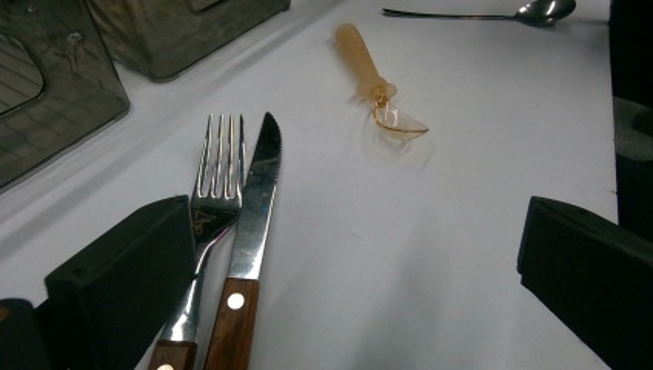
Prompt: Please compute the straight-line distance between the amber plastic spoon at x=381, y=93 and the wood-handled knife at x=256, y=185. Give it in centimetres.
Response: 10.2 centimetres

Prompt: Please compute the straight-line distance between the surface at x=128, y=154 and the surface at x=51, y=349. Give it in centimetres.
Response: 13.9 centimetres

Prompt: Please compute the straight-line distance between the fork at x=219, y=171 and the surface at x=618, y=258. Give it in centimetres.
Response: 15.3 centimetres

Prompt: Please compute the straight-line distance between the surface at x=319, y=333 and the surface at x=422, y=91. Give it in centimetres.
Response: 17.5 centimetres

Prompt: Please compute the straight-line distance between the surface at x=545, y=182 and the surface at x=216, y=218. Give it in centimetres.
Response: 17.8 centimetres

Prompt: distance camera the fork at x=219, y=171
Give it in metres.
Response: 0.168 metres

